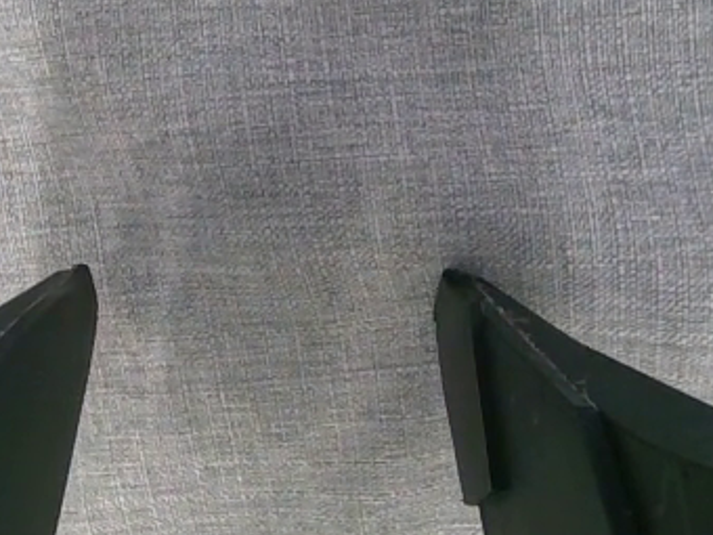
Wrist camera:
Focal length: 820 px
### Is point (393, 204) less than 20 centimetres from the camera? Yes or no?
Yes.

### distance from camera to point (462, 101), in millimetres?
143

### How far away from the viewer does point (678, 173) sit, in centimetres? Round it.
14

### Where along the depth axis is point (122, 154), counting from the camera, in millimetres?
149

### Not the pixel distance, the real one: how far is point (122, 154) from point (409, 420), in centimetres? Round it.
7

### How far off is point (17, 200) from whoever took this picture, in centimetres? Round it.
15

